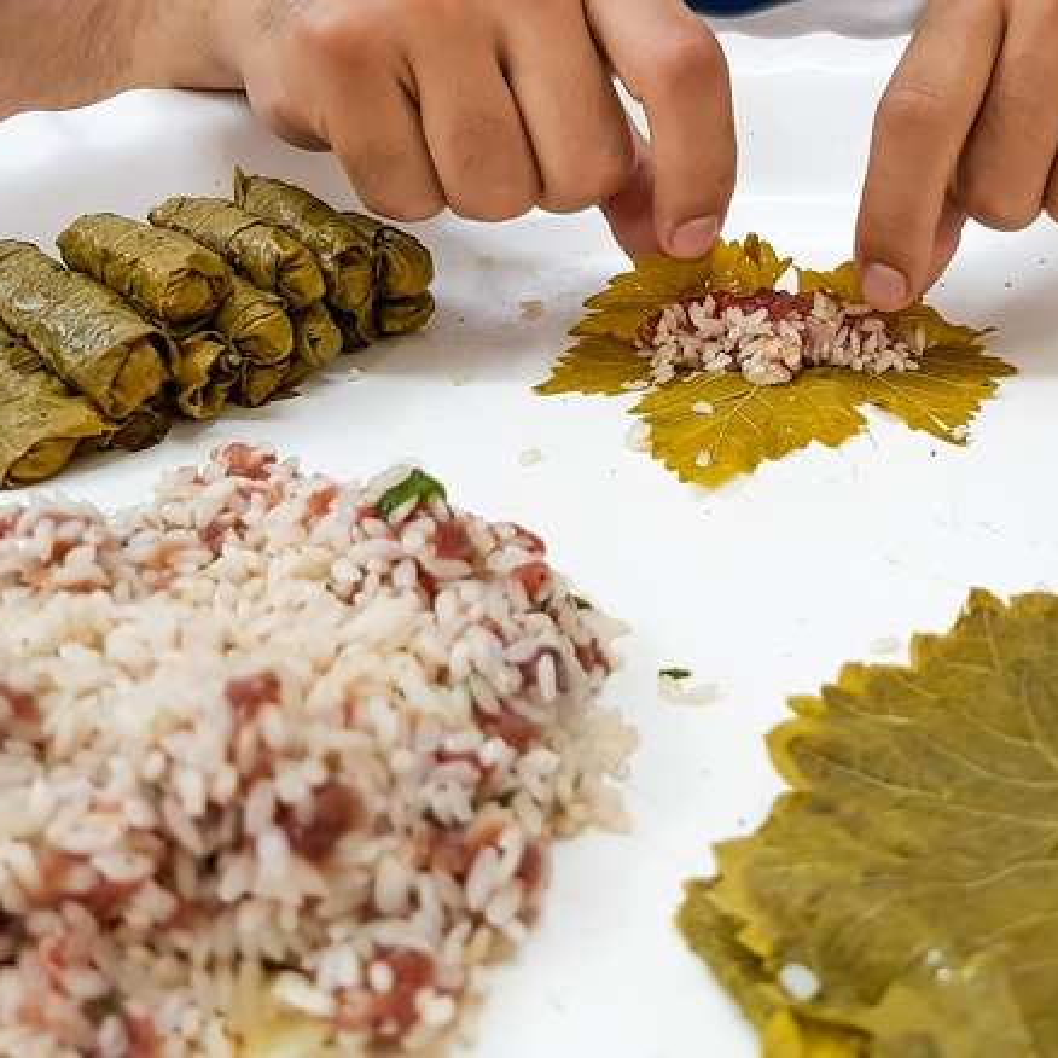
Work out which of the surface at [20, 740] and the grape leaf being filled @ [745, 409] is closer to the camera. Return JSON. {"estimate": "surface at [20, 740]"}
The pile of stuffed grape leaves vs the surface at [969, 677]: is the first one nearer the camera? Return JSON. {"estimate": false}
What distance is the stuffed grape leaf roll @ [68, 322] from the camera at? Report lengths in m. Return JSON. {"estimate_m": 0.538}
